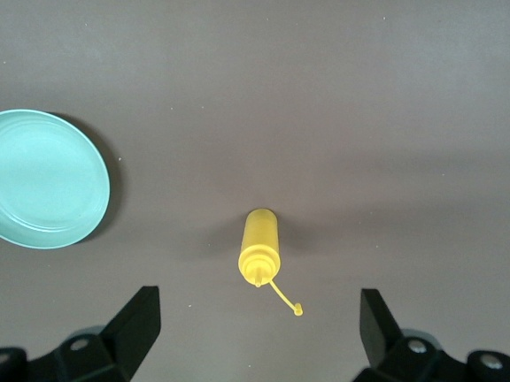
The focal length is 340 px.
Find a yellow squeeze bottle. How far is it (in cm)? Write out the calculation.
Location: (258, 262)
Edge pixels: (241, 272), (280, 261)
Apparent span = sqrt((280 - 241)**2 + (272 - 261)**2) = 41 px
Physical span ~ 4.6 cm
Depth = focal length * physical span / apparent span = 340 * 4.6 / 41 = 38.1 cm
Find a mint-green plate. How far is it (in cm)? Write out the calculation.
Location: (54, 174)
Edge pixels: (54, 116), (54, 248)
Apparent span = 248 - 116 = 132 px
Physical span ~ 19.1 cm
Depth = focal length * physical span / apparent span = 340 * 19.1 / 132 = 49.2 cm
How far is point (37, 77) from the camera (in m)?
0.460
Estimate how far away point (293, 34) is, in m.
0.463
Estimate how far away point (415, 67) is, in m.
0.480
